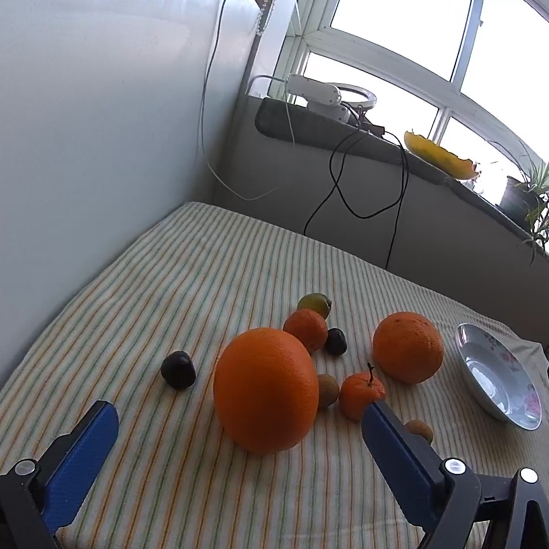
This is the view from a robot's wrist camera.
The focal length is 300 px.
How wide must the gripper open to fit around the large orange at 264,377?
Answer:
0.060 m
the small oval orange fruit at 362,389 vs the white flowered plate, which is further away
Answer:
the white flowered plate
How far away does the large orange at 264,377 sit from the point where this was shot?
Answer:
0.157 m
